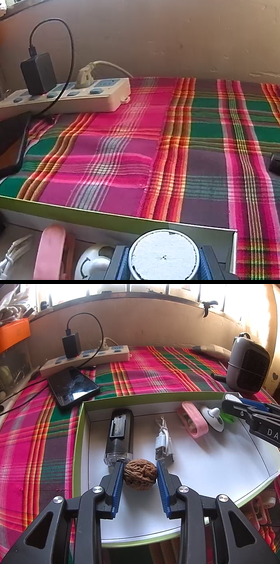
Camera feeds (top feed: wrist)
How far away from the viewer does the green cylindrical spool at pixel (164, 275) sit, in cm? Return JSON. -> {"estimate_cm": 9.7}
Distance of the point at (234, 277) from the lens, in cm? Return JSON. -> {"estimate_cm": 7.9}
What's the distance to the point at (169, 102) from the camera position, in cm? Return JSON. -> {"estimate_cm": 35.7}
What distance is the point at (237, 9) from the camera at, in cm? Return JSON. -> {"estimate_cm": 37.5}
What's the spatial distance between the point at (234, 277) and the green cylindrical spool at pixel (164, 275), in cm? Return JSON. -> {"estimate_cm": 3.3}
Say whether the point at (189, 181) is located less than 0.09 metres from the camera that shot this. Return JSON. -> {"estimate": false}
